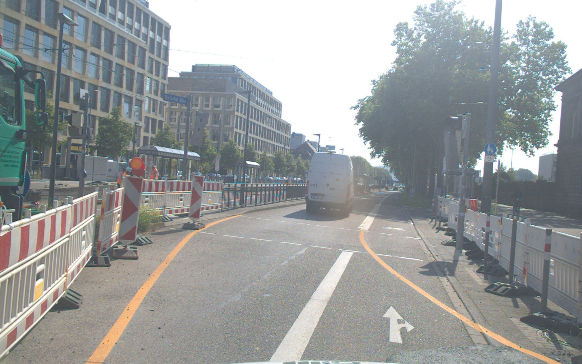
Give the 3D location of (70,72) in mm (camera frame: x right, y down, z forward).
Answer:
(-26630, -12012, 57887)

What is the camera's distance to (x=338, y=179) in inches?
818

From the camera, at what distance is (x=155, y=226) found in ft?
37.5

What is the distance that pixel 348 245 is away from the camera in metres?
11.6

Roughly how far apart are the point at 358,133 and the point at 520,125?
1574 cm

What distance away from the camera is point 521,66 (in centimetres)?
4076

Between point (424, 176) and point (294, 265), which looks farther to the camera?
point (424, 176)

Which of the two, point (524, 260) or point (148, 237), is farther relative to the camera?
point (148, 237)

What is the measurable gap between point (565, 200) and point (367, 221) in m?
24.1

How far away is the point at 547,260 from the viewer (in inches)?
273

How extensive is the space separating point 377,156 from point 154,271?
6878 centimetres

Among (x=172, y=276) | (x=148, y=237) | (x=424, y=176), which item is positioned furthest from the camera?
(x=424, y=176)

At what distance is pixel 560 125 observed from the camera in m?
39.0

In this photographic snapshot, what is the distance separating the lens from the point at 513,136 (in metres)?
46.4

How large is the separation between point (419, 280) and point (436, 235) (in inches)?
327

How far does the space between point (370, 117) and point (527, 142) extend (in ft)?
55.3

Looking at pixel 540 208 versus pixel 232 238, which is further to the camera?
pixel 540 208

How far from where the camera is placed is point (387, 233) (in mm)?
15886

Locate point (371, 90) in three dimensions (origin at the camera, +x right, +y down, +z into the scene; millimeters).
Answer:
(8191, -9151, 53169)

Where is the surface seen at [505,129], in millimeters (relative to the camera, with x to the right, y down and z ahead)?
(20337, -4582, 47460)

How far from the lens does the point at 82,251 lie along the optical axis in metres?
6.11

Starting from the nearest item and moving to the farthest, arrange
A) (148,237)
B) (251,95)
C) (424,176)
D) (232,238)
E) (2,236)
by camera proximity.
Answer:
(2,236)
(148,237)
(232,238)
(251,95)
(424,176)

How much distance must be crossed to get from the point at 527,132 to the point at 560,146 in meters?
8.96
